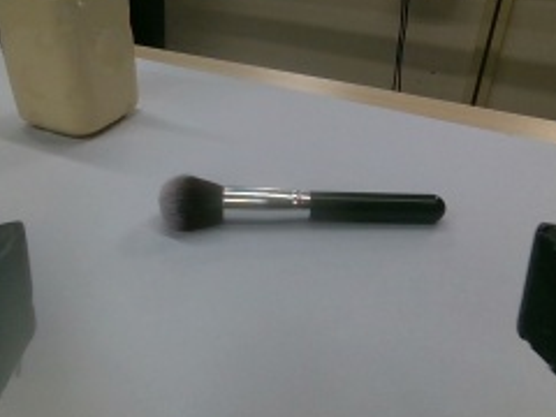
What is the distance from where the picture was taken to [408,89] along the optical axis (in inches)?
60.32

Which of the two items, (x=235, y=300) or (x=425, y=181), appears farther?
(x=425, y=181)

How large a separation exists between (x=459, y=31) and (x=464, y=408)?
138.9cm

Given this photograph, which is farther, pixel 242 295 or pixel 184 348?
pixel 242 295

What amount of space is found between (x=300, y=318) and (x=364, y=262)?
2.18 inches

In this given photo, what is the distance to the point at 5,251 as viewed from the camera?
67 millimetres

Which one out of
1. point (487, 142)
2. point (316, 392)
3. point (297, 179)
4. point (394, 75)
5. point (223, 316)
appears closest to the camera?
point (316, 392)

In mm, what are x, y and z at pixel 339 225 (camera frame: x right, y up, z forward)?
(35, -10, 300)

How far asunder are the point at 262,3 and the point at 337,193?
1.428 metres

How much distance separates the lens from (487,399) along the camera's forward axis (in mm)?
205

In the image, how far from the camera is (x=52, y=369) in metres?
0.205

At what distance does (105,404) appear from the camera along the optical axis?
193 mm

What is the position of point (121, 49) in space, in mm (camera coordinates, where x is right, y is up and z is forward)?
(-122, 124, 382)

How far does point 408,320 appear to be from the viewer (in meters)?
0.239

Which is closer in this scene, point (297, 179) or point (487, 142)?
point (297, 179)

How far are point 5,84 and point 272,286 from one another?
15.34 inches

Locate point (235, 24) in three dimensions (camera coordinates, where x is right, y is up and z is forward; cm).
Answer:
(-14.4, 60.7, 164.9)

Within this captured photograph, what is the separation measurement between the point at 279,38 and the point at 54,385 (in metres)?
1.544

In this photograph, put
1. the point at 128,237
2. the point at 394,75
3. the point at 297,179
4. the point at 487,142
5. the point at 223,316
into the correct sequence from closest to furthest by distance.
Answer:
the point at 223,316 < the point at 128,237 < the point at 297,179 < the point at 487,142 < the point at 394,75

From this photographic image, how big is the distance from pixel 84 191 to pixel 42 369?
0.471 ft

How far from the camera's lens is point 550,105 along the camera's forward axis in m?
1.427

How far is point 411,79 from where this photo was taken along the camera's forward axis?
1.515m

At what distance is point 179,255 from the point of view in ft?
0.889
